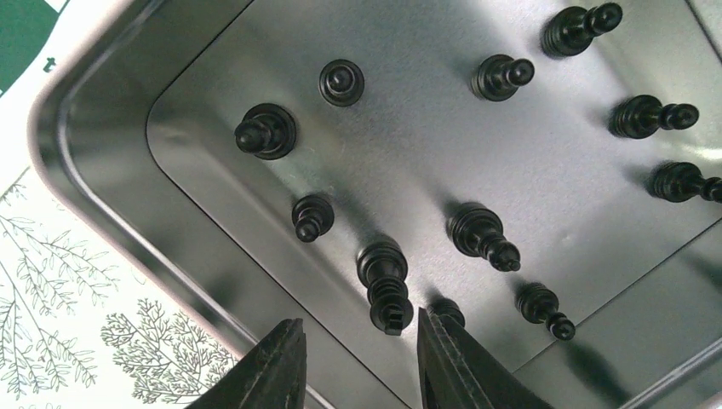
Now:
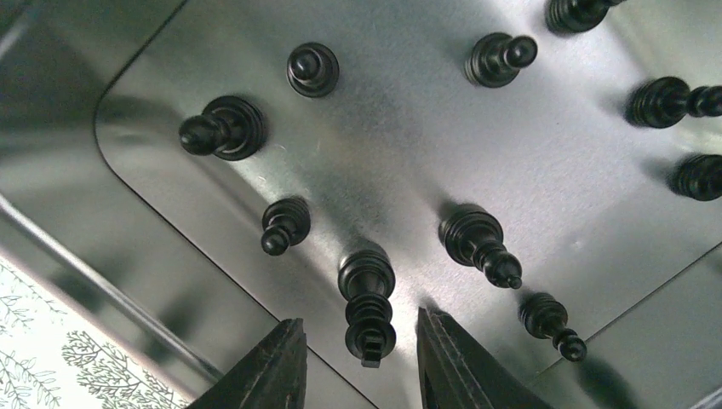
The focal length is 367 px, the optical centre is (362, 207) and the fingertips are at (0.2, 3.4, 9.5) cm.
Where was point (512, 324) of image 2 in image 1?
[509, 310]
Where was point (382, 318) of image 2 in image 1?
[401, 295]
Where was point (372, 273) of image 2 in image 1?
[388, 261]
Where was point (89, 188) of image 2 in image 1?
[143, 181]
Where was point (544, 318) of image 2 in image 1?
[538, 304]
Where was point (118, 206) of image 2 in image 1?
[163, 198]
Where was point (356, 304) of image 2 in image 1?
[377, 285]
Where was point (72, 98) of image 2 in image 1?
[131, 103]
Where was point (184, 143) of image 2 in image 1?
[241, 143]
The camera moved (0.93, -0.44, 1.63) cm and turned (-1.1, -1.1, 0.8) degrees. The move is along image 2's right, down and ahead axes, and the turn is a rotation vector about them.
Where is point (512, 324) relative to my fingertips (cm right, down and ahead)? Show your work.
In image 1: (509, 310)
Lens distortion: small
Corrected for the turn = (509, 310) rotated by (1.1, 1.1, -0.8) degrees = (518, 301)
Disparity in y = 301 - 324 = -23 px
Pixels from centre = 301 - 207 = 94 px
Depth = (focal length * move down - pixels from centre * move ahead) / disparity = (367 * (-0.44) - 94 * 1.63) / (-23) = (-161.48 - 153.22) / (-23) = -314.7 / (-23) = 13.7 cm
Right of the camera = (x - centre x) * depth / focal length = (512 - 362) * 13.7 / 367 = 5.6 cm
Down from the camera = (y - centre y) * depth / focal length = (324 - 207) * 13.7 / 367 = 4.4 cm
From the fingertips = (right, down, depth) - fingertips = (5.6, 4.4, 13.7) - (0.2, 3.4, 9.5) = (5.4, 1.0, 4.2) cm
Between the fingers? no
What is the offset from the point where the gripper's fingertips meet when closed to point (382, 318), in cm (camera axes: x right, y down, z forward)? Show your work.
In image 1: (401, 295)
Lens distortion: small
Corrected for the turn = (401, 295) rotated by (1.1, 1.1, -0.8) degrees = (409, 287)
Disparity in y = 287 - 318 = -31 px
Pixels from centre = 287 - 207 = 80 px
Depth = (focal length * move down - pixels from centre * move ahead) / disparity = (367 * (-0.44) - 80 * 1.63) / (-31) = (-161.48 - 130.4) / (-31) = -291.88 / (-31) = 9.4 cm
Right of the camera = (x - centre x) * depth / focal length = (382 - 362) * 9.4 / 367 = 0.5 cm
Down from the camera = (y - centre y) * depth / focal length = (318 - 207) * 9.4 / 367 = 2.8 cm
From the fingertips = (right, down, depth) - fingertips = (0.5, 2.8, 9.4) - (0.2, 3.4, 9.5) = (0.3, -0.6, -0.1) cm
Between the fingers? yes
